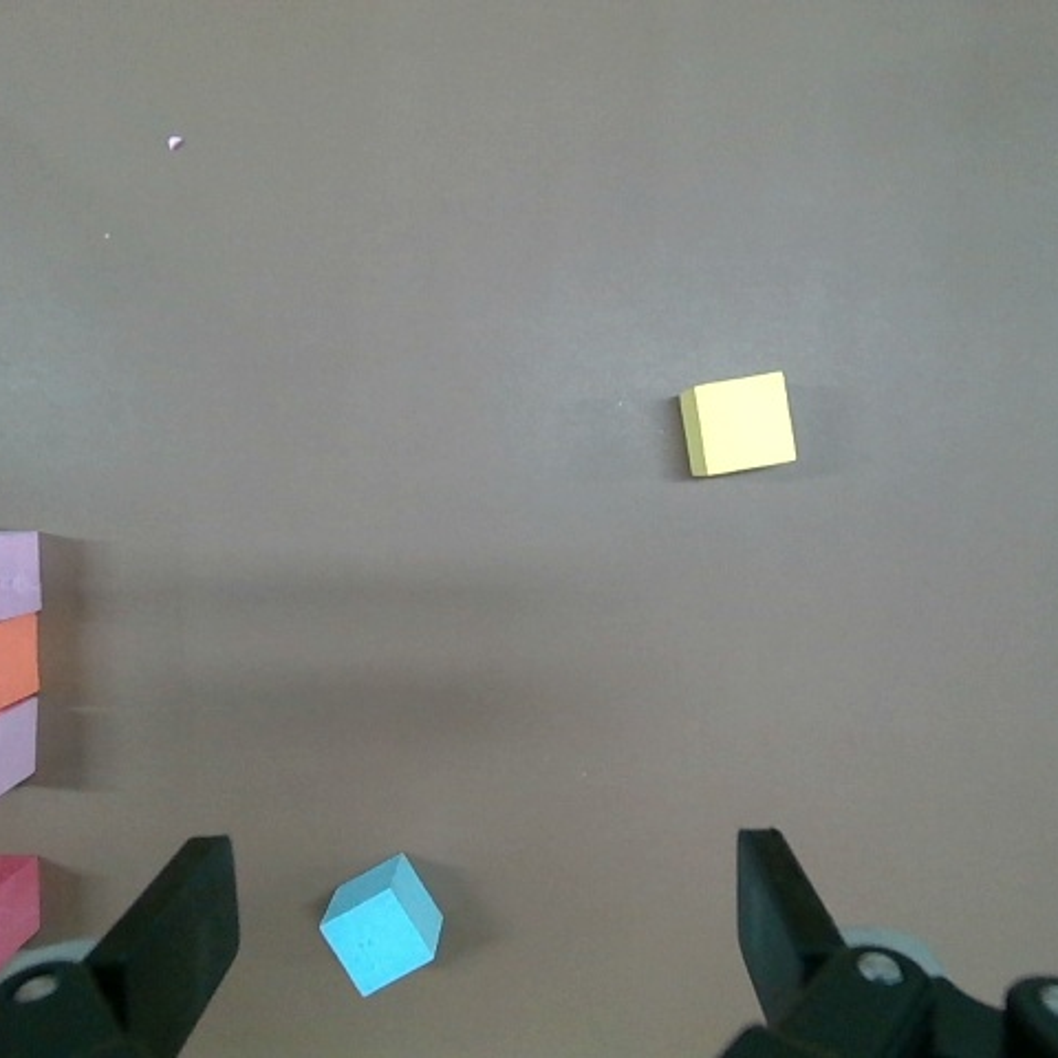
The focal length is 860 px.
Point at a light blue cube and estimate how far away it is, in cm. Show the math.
Position in the image: (380, 926)
Edges: (356, 877), (409, 974)
Span in the image = √((409 − 356)² + (974 − 877)²) = 111 px
Physical span ≈ 7.8 cm
Distance from the camera = focal length × physical span / span in the image = 860 × 7.8 / 111 = 60.4 cm
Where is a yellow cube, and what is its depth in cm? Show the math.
Position in the image: (739, 428)
Edges: (730, 379), (745, 468)
Span in the image = √((745 − 730)² + (468 − 379)²) = 90 px
Physical span ≈ 5.8 cm
Distance from the camera = focal length × physical span / span in the image = 860 × 5.8 / 90 = 55.4 cm
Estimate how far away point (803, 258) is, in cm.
60.2
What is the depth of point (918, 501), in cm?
61.6
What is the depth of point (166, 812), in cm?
64.7
